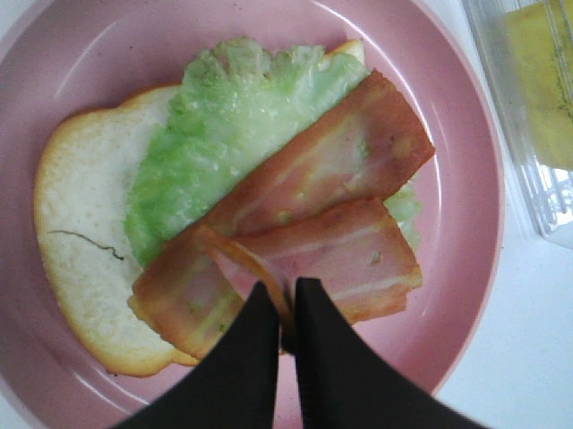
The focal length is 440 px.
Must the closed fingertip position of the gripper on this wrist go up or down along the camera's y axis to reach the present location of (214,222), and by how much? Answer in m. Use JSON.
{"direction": "up", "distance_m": 0.022}

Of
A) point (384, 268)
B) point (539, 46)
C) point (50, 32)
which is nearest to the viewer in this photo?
point (50, 32)

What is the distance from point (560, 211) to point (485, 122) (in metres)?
0.101

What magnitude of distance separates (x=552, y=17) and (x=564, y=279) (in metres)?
0.157

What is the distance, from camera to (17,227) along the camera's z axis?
146mm

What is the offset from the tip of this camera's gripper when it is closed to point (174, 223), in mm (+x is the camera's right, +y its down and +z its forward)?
(-38, -22, 30)

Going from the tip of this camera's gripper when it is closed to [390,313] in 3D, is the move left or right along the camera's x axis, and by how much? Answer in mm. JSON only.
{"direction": "right", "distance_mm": 42}

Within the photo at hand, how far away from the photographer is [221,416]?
0.061 m

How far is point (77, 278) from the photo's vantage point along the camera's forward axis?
5.74 inches

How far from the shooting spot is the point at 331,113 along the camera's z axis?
0.168 meters

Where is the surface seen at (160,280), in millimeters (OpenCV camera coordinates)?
(-41, 28, 148)

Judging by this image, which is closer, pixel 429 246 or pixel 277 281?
pixel 277 281

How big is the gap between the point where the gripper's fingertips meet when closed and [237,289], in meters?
0.036

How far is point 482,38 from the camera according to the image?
0.222 meters

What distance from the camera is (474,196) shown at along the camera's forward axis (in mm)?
203

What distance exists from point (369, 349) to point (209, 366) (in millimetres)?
30

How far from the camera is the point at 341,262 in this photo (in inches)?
6.46

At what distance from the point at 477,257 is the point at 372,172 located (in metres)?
0.072

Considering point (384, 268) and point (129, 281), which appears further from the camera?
point (384, 268)

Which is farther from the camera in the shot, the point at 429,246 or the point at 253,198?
the point at 429,246

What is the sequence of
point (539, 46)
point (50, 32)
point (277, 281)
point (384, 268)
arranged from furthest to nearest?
point (539, 46) → point (384, 268) → point (50, 32) → point (277, 281)

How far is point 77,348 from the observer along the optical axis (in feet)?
0.523

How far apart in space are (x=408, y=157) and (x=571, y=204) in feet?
0.460

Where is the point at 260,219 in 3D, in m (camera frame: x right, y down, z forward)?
(-0.009, 0.009, 0.160)

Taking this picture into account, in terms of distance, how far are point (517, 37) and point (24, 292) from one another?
0.745ft

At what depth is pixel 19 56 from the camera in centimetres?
13.3

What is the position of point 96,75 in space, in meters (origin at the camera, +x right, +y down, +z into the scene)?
(-0.065, -0.041, 0.154)
